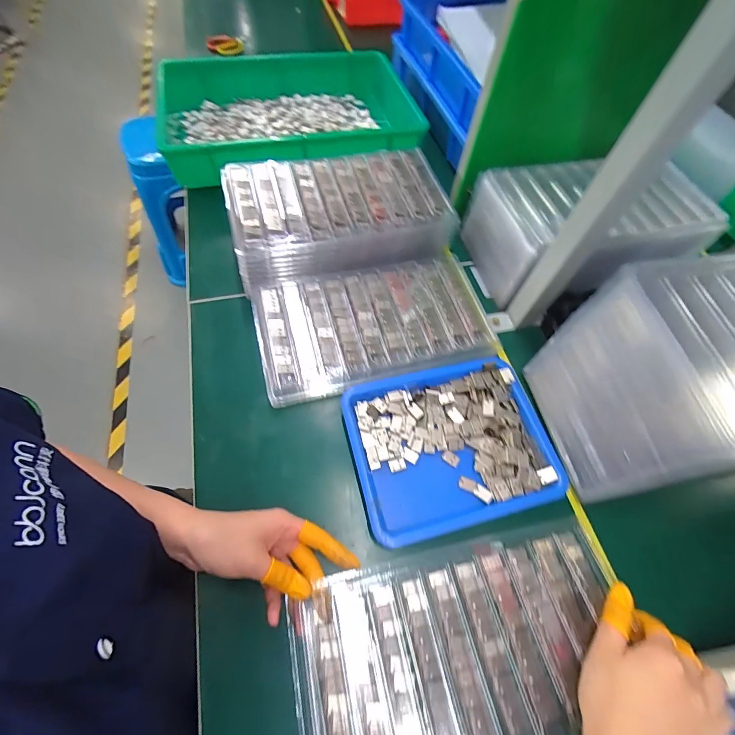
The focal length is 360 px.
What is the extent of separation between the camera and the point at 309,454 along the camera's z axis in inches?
16.25

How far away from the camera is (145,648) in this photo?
231mm

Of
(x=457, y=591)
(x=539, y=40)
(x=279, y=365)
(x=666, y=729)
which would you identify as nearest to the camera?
(x=666, y=729)

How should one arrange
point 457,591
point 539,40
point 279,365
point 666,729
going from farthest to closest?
point 539,40 > point 279,365 > point 457,591 > point 666,729

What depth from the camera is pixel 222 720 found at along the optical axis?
0.286 m

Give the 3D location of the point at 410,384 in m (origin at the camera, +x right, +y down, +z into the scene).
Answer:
(0.051, 0.021, 0.435)

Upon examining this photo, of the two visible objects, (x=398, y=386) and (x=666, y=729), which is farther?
(x=398, y=386)

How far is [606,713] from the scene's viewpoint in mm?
252

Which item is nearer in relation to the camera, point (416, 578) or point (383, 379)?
point (416, 578)

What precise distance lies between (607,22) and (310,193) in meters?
0.481

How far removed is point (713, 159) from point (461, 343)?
624 mm

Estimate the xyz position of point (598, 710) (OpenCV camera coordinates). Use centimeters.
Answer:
(16.4, 24.2, 25.5)

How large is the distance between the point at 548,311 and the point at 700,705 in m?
0.401

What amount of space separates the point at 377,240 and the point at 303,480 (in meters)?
0.318

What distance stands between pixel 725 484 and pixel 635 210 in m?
0.375

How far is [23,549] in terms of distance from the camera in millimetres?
196

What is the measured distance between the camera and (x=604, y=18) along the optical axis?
0.496 metres

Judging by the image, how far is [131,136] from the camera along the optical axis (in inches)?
40.46

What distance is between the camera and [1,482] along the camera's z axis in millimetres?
211

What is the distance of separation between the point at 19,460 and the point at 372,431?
29.2 centimetres

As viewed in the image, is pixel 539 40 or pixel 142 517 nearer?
pixel 142 517

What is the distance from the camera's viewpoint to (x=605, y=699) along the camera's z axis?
0.258 meters

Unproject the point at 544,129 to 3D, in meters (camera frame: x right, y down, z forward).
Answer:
(0.353, -0.474, 0.719)
